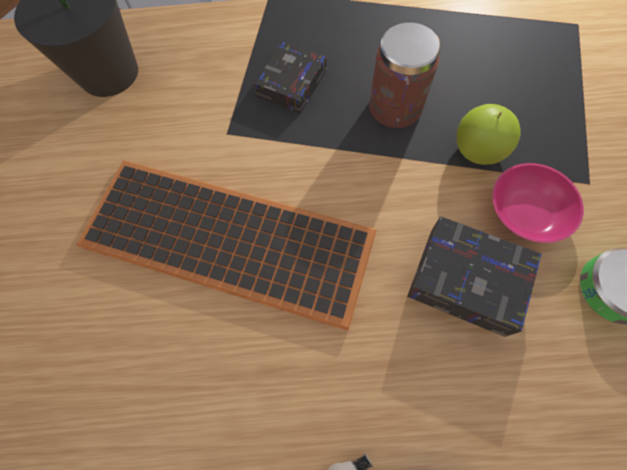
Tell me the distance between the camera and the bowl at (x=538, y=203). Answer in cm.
53.2 centimeters
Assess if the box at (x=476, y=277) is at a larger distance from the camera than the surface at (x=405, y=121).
no
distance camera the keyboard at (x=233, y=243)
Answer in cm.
51.0 centimeters
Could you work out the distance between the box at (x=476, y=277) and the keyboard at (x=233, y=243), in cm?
28.8 centimeters
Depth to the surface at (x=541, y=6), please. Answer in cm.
66.4 centimeters
